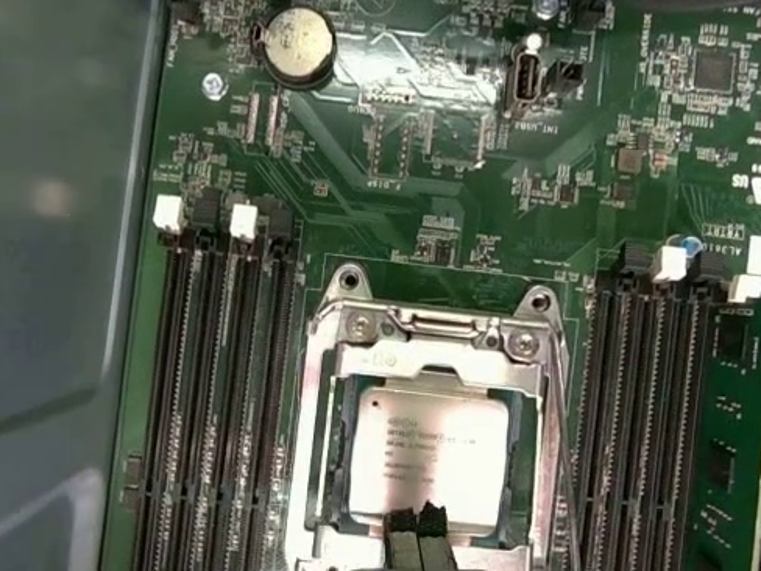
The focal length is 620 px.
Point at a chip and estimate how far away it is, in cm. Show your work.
Pixel: (714, 64)
Opposite edges: (694, 68), (733, 73)
Apparent size = √((733 - 694)² + (73 - 68)²) = 39 px
Actual size ≈ 1.2 cm
Depth = focal length × actual size / apparent size = 620 × 1.2 / 39 = 19.1 cm
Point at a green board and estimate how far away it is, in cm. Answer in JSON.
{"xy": [460, 205], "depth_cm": 18.1}
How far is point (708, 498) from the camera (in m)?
0.166
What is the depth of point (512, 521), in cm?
17.8
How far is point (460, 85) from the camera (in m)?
0.182
